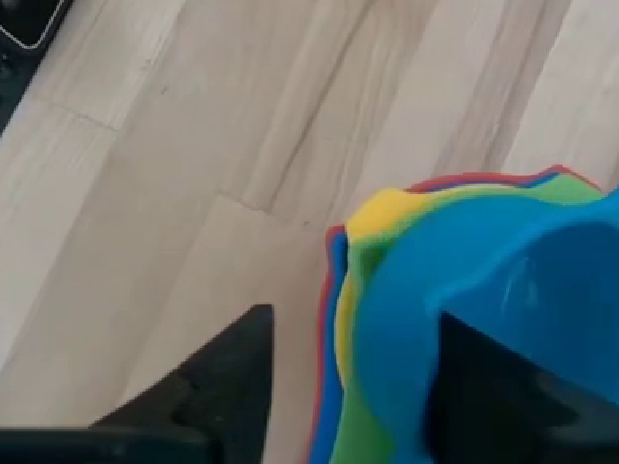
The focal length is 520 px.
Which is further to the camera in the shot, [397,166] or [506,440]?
[397,166]

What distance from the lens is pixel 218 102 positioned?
0.203 metres

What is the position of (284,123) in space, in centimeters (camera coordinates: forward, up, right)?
(20.1, 4.3, -1.0)

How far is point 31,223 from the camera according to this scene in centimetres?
19.8

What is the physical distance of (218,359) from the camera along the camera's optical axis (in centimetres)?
7.6

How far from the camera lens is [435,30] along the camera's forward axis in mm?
205

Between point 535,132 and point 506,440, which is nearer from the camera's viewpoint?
point 506,440

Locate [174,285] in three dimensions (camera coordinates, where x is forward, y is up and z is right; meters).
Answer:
(0.193, -0.020, -0.051)

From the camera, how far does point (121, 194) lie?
0.199 m

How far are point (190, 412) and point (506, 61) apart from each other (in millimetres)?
190

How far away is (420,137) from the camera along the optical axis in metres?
0.199

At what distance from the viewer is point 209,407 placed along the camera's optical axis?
6.2 centimetres

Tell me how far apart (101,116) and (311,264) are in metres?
0.104

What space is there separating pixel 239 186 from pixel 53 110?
0.276ft

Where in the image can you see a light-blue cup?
[540,296]

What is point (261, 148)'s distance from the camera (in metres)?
0.200

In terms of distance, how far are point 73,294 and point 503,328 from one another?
0.505 ft
